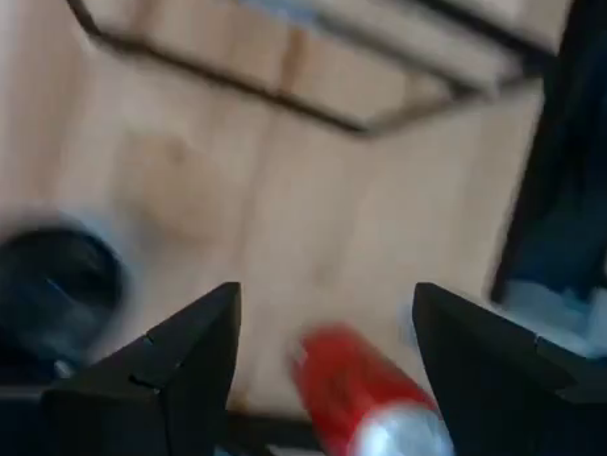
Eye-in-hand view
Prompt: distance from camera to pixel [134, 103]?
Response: Around 284 mm.

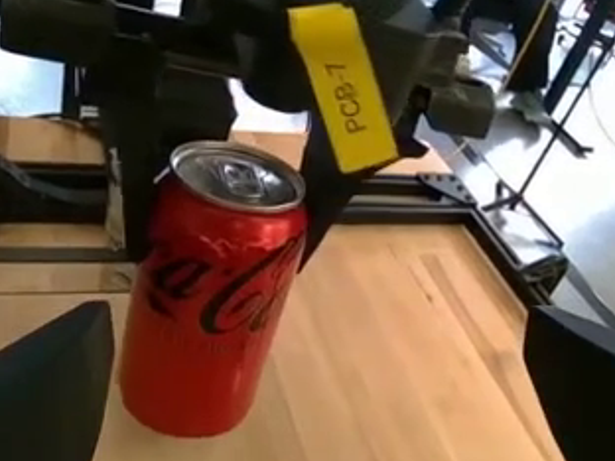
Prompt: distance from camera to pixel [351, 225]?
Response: Around 738 mm.

